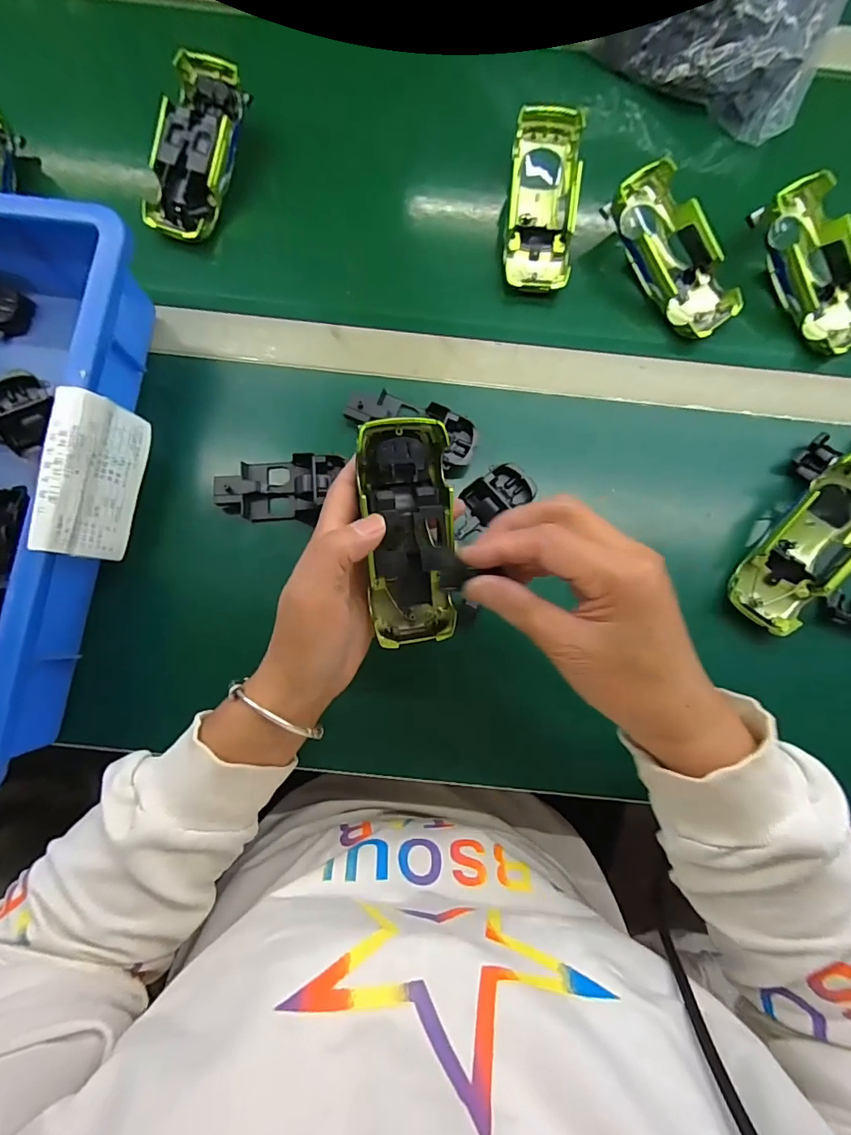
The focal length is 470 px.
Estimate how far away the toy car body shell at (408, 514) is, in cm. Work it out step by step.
Opposite edges: (399, 416), (420, 642)
Physical span ≈ 13.8 cm
Span in pixels = √((420 − 399)² + (642 − 416)²) = 227 px
Distance = focal length × physical span / span in pixels = 470 × 13.8 / 227 = 28.6 cm
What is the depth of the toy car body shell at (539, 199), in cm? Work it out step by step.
Opposite edges: (553, 104), (533, 294)
Physical span ≈ 15.6 cm
Span in pixels = √((553 − 533)² + (294 − 104)²) = 191 px
Distance = focal length × physical span / span in pixels = 470 × 15.6 / 191 = 38.4 cm
